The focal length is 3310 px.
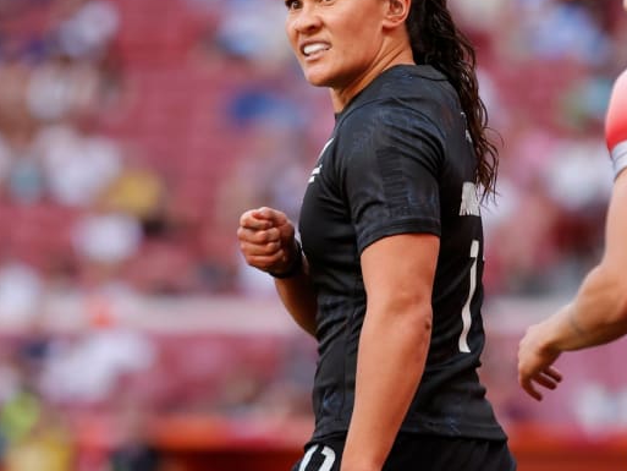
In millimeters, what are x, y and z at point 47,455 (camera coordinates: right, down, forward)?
(-1700, 1404, 21198)

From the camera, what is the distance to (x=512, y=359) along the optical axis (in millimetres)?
24049

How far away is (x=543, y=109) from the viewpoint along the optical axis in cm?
2871

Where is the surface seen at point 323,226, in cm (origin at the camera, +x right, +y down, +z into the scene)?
(2, -2, 659)

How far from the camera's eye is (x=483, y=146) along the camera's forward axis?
7.07 meters

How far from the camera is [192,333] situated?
27.3 m

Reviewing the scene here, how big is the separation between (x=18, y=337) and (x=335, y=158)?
2165cm

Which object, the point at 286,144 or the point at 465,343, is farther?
the point at 286,144

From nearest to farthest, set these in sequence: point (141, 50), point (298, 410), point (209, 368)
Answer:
point (298, 410) → point (209, 368) → point (141, 50)

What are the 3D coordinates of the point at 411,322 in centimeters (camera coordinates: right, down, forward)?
(18, 16, 615)

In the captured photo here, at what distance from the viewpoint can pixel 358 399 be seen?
6.13 metres

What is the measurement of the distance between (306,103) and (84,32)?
15.0 ft

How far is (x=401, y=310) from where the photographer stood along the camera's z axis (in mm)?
6145

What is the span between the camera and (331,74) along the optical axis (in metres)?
6.78

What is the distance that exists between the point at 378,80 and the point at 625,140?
0.69 m

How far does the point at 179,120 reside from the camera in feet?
103

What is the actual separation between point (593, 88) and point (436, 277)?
72.2ft

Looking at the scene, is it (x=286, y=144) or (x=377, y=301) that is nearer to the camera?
(x=377, y=301)

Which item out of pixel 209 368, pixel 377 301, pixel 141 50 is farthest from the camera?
pixel 141 50

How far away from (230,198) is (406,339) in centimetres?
2287

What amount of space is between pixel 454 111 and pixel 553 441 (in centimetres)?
1331

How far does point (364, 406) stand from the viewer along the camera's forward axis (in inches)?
240

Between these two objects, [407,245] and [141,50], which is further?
[141,50]
